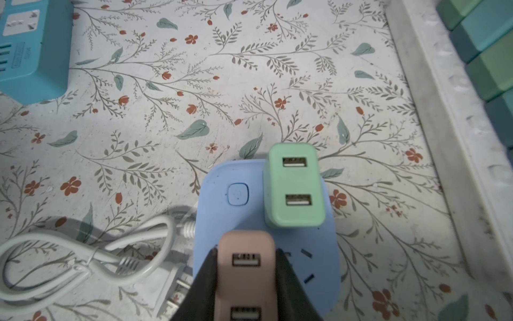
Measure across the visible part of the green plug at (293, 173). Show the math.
True size ≈ 3.9 cm
Edge pixels: (292, 143), (295, 227)
Apparent size = sqrt((295 - 292)^2 + (227 - 143)^2) = 84 px
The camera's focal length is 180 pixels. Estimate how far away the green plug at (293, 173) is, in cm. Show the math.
Depth = focal length * true size / apparent size = 180 * 3.9 / 84 = 8.4 cm
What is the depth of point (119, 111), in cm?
19.5
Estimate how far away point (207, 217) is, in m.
0.13
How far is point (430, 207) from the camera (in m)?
0.16
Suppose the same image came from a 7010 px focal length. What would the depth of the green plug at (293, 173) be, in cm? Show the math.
Depth = focal length * true size / apparent size = 7010 * 3.9 / 84 = 325.5 cm
